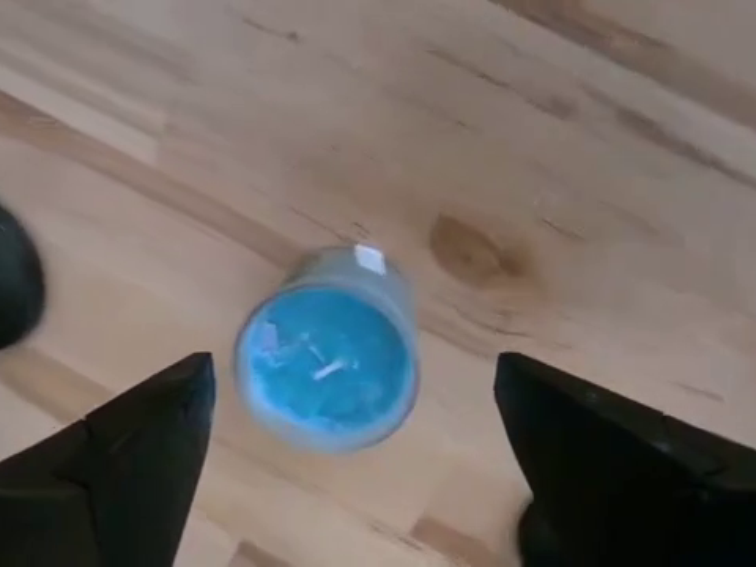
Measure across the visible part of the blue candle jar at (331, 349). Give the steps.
Actual size ≈ 5.1 cm
Edge pixels: (234, 354), (414, 345)
Size in the image = sqrt((414 - 234)^2 + (354 - 345)^2) = 180 px
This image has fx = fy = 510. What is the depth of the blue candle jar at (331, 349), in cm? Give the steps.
Distance from the camera = focal length * actual size / size in the image = 510 * 5.1 / 180 = 14.4 cm
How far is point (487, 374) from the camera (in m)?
0.180
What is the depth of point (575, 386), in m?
0.086
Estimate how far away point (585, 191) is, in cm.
15.4
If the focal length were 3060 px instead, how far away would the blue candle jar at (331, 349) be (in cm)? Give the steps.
Distance from the camera = focal length * actual size / size in the image = 3060 * 5.1 / 180 = 86.7 cm
